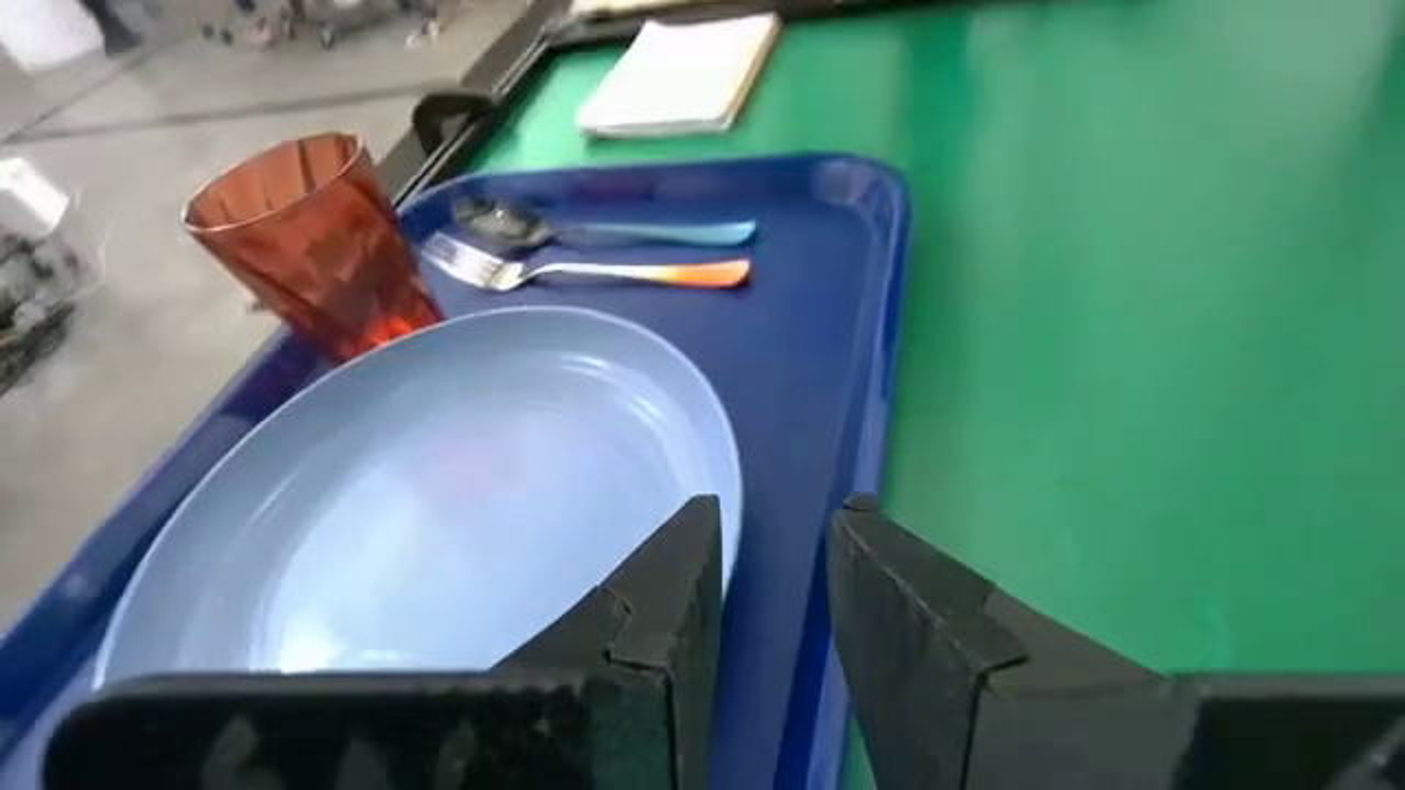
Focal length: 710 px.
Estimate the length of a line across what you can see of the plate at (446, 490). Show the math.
Real span ≈ 25.9 cm
Edge pixels: (116, 614), (723, 408)
Span in the image = sqrt((723 - 116)^2 + (614 - 408)^2) = 641 px
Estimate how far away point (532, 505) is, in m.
0.33
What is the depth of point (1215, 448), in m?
0.28
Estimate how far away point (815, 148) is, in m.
0.51
